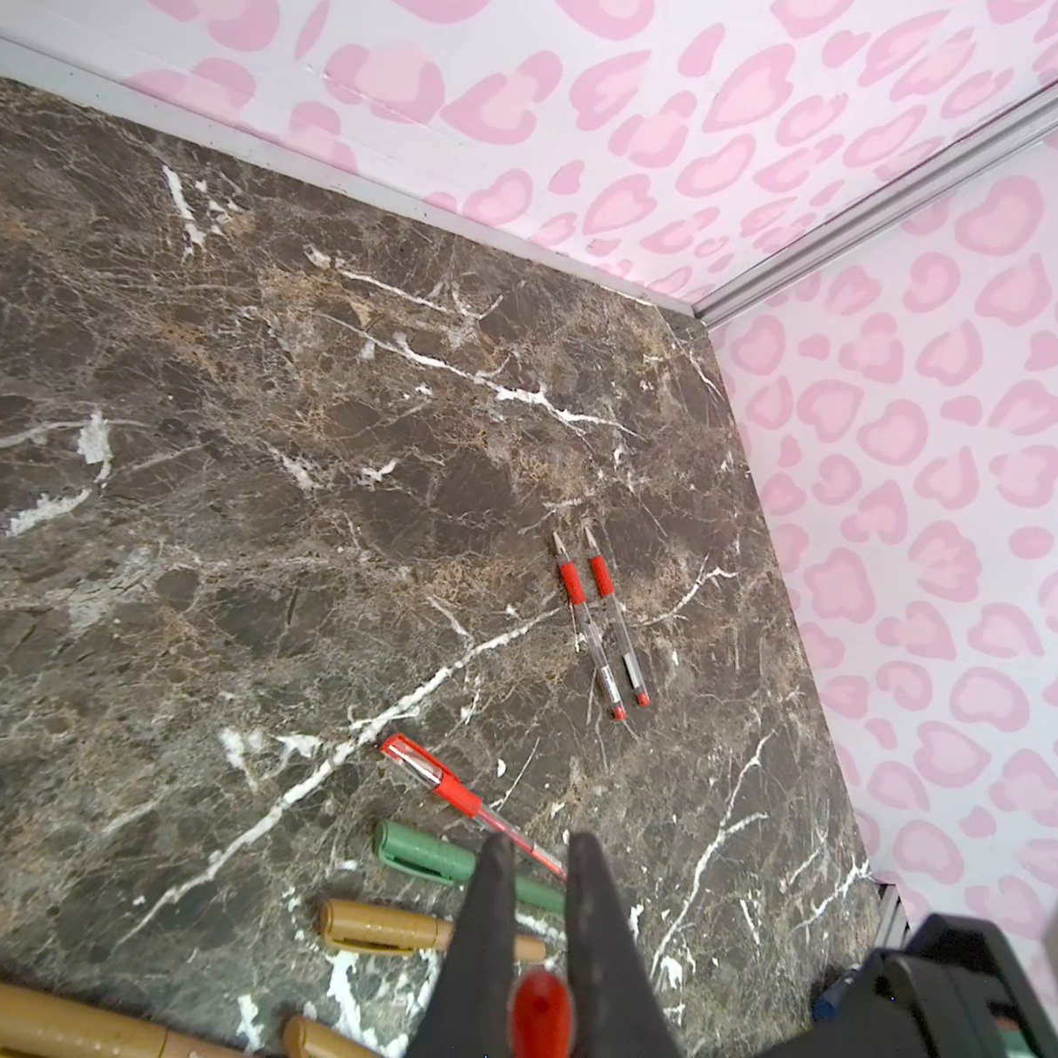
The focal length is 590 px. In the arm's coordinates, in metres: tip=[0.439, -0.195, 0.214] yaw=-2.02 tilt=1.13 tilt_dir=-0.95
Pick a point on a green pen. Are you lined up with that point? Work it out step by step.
Green pen: pixel (410, 850)
Spot straight below the gripper: (155, 844)
Error right in the image ≈ 0.107 m
Error up in the image ≈ -0.004 m
Image right, in the arm's axes = (cos(yaw), sin(yaw)) = (cos(-2.02), sin(-2.02)) = (-0.434, -0.901)
Image up, in the arm's axes = (-sin(yaw), cos(yaw)) = (0.901, -0.434)
Move = error right × image right + error up × image up = 0.107 × (-0.434, -0.901) + (-0.004) × (0.901, -0.434) = (-0.050, -0.095) m
Target = tip + move = (0.439, -0.195) + (-0.050, -0.095) = (0.389, -0.290) m
Distance to move = √((-0.050)² + (-0.095)²) = 0.107 m
Lined up (within 0.02 m)? 0.107 ≥ 0.02, so no
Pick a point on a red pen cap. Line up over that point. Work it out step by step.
Red pen cap: pixel (404, 751)
Spot straight below the gripper: (155, 844)
Error right in the image ≈ 0.099 m
Error up in the image ≈ 0.038 m
Image right, in the arm's axes = (cos(yaw), sin(yaw)) = (cos(-2.02), sin(-2.02)) = (-0.434, -0.901)
Image up, in the arm's axes = (-sin(yaw), cos(yaw)) = (0.901, -0.434)
Move = error right × image right + error up × image up = 0.099 × (-0.434, -0.901) + 0.038 × (0.901, -0.434) = (-0.009, -0.106) m
Target = tip + move = (0.439, -0.195) + (-0.009, -0.106) = (0.430, -0.301) m
Distance to move = √((-0.009)² + (-0.106)²) = 0.106 m
Lined up to begin with (within 0.02 m)? 0.106 ≥ 0.02, so no
